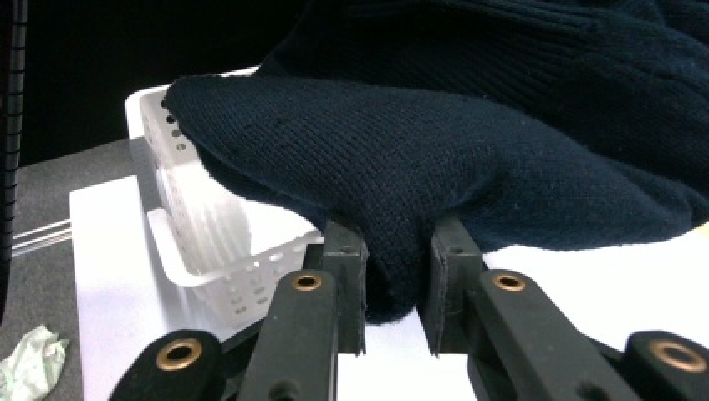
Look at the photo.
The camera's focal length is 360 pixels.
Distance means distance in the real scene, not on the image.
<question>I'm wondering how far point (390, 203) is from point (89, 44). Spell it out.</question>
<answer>one hundred nineteen centimetres</answer>
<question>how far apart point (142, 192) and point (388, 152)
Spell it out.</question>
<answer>twenty centimetres</answer>
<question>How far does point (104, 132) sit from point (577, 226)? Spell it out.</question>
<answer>one hundred thirty-seven centimetres</answer>
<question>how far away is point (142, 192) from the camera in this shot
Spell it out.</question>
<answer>twenty-three centimetres</answer>
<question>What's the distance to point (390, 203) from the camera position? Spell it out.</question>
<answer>eight centimetres</answer>
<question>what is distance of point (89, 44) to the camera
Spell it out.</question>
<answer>ninety-five centimetres</answer>
